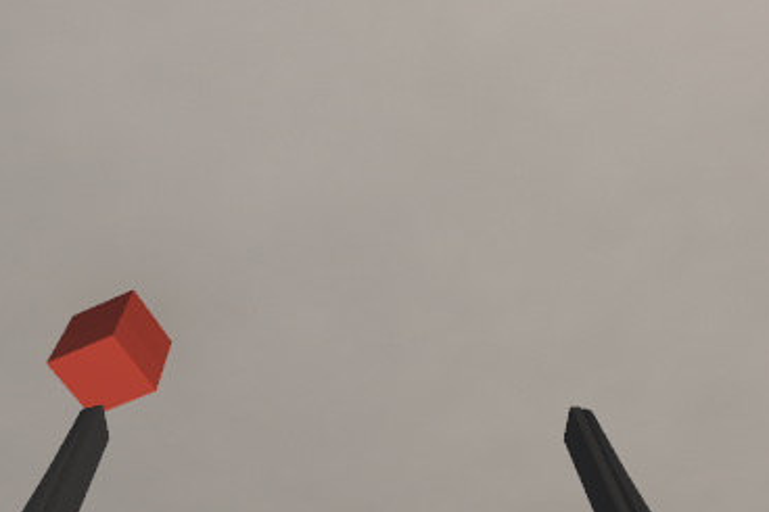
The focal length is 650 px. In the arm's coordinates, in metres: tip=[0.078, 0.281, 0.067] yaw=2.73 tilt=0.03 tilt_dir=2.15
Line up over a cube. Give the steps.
Cube: at (111, 354)
Going straight down, the gripper lands at: (330, 241)
Gap right in the picture ≈ -0.070 m
Gap up in the picture ≈ -0.025 m
Picture right, in the arm's axes = (cos(yaw), sin(yaw)) = (cos(2.73), sin(2.73)) = (-0.916, 0.400)
Picture up, in the arm's axes = (-sin(yaw), cos(yaw)) = (-0.400, -0.916)
Move = gap right × picture right + gap up × picture up = -0.070 × (-0.916, 0.400) + (-0.025) × (-0.400, -0.916) = (0.074, -0.005) m
Goal = tip + move = (0.078, 0.281) + (0.074, -0.005) = (0.152, 0.276) m
Distance to move = √(0.074² + (-0.005)²) = 0.074 m
Lined up before the move (within 0.02 m)? 0.074 ≥ 0.02, so no
